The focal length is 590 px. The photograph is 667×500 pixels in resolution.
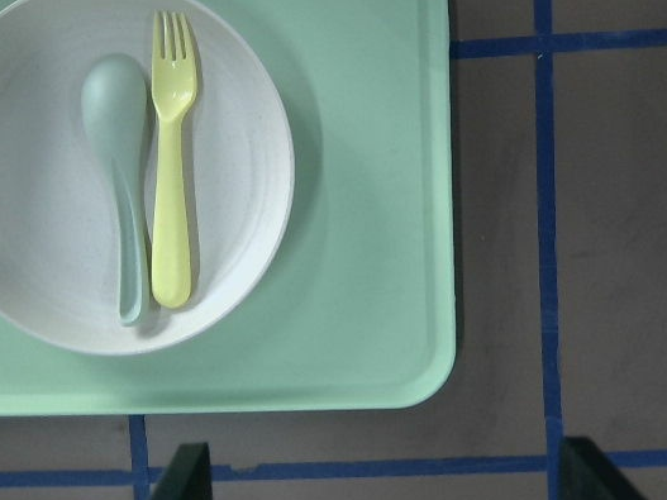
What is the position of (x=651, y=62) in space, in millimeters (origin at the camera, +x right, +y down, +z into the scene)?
(177, -104, 324)

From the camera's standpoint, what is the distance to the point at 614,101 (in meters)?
0.327

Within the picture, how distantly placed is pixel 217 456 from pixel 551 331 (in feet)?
0.686

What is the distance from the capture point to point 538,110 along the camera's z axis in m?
0.329

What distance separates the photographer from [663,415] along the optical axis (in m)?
0.339

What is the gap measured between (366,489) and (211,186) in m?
0.199

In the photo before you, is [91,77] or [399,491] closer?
[91,77]

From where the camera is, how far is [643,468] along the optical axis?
1.122 feet

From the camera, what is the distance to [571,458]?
137 mm

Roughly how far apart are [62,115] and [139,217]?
7.2 cm

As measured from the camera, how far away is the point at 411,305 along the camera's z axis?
1.110 feet

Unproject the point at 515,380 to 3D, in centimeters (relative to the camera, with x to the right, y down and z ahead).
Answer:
(10.6, 7.6, 34.1)

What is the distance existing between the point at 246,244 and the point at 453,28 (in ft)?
0.552

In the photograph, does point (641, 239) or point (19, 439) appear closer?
point (641, 239)

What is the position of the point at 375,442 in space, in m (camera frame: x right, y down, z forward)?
(0.025, 0.113, 0.346)

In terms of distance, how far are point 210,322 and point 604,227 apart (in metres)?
0.227

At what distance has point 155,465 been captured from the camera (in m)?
0.353

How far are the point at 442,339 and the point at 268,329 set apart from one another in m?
0.100

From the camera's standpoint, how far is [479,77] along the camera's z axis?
32.9 cm

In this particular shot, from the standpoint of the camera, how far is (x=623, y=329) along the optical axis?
0.336 m
